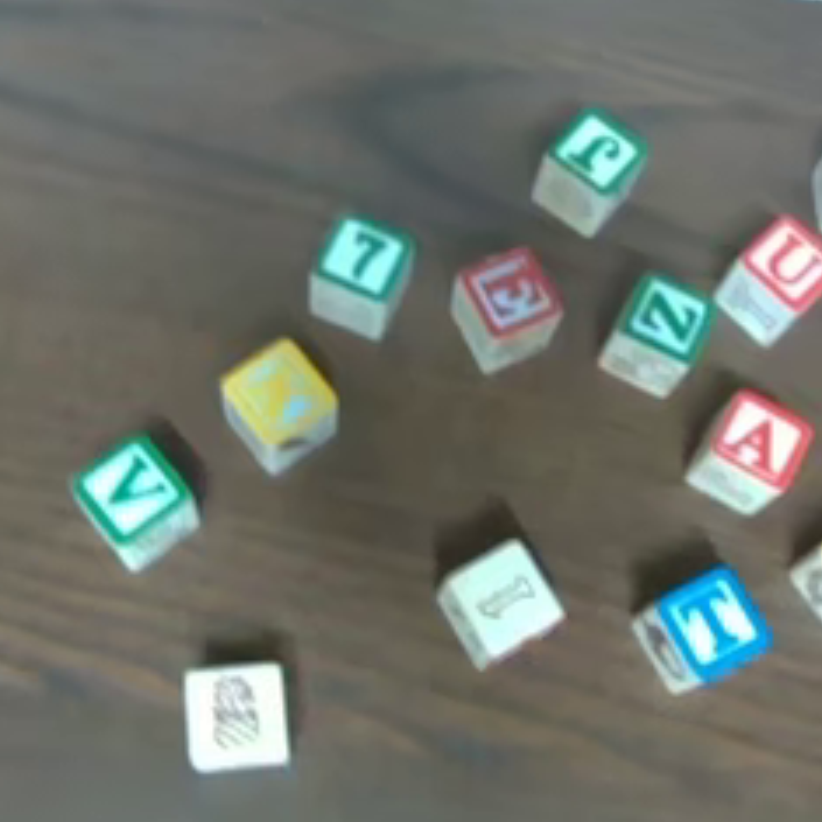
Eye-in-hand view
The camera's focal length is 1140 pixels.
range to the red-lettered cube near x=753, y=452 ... 39.9 cm
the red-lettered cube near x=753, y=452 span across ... 3.3 cm
